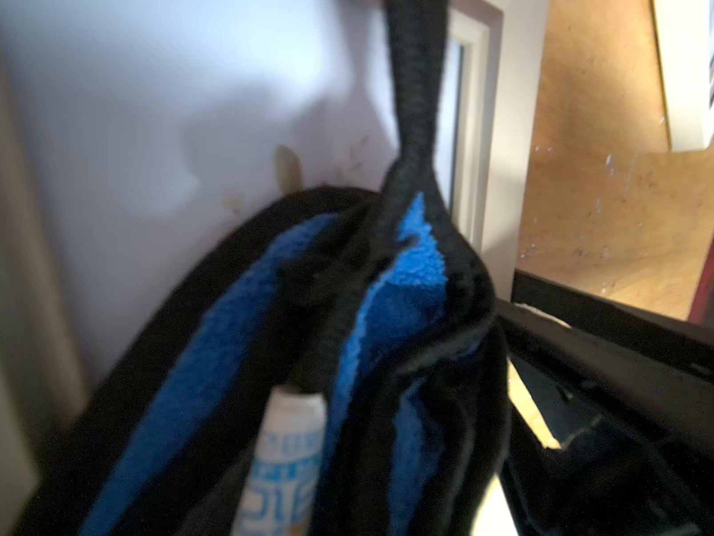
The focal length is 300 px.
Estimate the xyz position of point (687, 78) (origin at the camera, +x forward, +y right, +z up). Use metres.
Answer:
(0.178, 0.219, 0.118)

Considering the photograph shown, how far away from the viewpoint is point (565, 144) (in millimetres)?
140

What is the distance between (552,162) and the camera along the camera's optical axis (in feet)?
0.449

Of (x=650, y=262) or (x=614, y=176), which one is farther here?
(x=650, y=262)

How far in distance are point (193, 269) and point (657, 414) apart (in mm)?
101

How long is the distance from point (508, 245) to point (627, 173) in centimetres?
16.4

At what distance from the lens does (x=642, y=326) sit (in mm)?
85

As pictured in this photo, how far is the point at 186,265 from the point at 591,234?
0.220 m

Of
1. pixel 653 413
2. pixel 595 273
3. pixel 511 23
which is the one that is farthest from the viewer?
pixel 595 273

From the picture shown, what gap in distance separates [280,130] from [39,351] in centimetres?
5.9

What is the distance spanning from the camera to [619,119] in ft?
0.543

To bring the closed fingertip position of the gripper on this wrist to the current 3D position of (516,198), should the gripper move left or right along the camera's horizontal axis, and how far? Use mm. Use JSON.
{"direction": "right", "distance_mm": 47}

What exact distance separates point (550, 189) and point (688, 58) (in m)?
0.142

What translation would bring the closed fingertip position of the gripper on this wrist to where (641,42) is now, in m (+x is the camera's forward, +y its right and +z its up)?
(0.064, 0.156, 0.173)

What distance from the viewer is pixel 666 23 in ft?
0.519

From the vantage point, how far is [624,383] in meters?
0.063

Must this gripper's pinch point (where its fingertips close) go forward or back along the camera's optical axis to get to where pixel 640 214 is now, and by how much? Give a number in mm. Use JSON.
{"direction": "forward", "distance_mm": 125}

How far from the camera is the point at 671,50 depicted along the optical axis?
0.552 feet

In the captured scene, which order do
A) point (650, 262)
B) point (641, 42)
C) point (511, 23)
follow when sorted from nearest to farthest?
point (511, 23) < point (641, 42) < point (650, 262)

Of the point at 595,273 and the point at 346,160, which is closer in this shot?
the point at 346,160

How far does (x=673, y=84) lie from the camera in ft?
0.607

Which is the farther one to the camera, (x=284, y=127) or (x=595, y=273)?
(x=595, y=273)

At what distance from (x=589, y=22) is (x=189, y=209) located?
18.1 centimetres

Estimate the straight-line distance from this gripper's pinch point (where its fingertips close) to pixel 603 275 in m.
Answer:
0.212

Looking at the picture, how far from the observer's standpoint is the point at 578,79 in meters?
0.133

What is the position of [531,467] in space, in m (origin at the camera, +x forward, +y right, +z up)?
(0.077, 0.048, -0.051)

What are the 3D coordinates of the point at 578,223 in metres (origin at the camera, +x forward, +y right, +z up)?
(0.166, 0.132, 0.025)
